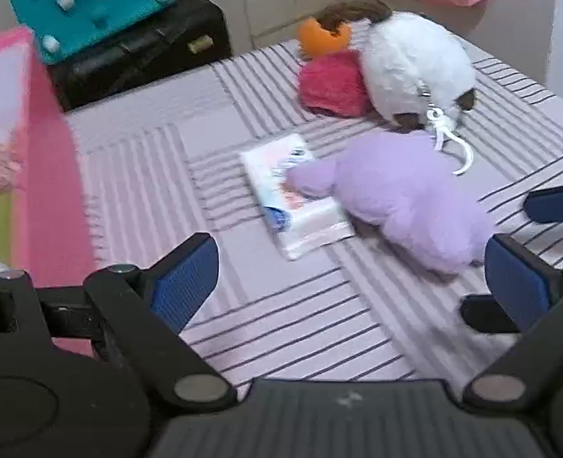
how far away is the purple plush at column 410, row 207 from the camera in this shot
A rough figure will do.

approximately 0.25 m

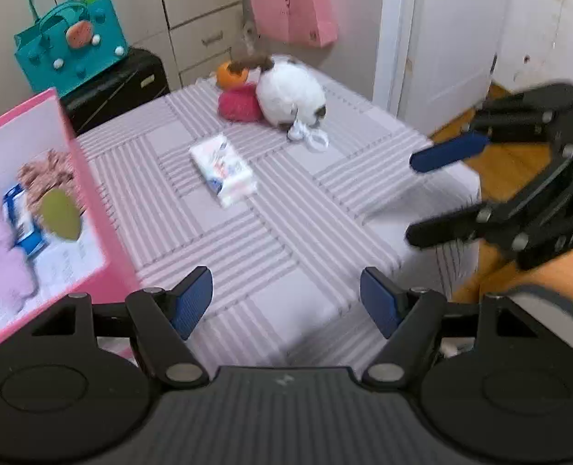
how far away is point column 555, row 127 from the camera in this shot
A rough figure will do.

approximately 0.15 m

